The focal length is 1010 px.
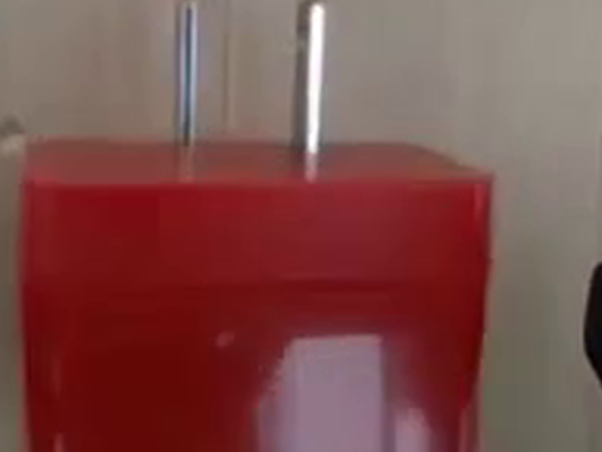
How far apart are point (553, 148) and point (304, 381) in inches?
1.97

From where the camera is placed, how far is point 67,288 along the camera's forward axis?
0.09 meters

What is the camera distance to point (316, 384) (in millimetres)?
98

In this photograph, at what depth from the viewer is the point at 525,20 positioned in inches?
4.93

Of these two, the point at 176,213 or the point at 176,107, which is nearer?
the point at 176,213

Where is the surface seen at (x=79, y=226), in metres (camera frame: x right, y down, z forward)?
(-0.020, 0.000, 0.090)

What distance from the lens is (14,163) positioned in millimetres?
114

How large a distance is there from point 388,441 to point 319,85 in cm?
4.2

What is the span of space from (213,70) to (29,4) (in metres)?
0.02

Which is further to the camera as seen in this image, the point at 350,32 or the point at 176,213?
the point at 350,32

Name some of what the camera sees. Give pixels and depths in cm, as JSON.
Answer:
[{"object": "red plug block", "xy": [254, 413], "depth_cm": 9.7}]

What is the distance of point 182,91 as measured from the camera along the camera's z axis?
11.7 centimetres

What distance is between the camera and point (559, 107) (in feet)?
0.42

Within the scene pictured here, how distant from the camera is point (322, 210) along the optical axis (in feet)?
0.31

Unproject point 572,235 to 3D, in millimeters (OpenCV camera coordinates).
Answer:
(33, 1, 132)

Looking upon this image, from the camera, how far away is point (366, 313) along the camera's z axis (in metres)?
0.10
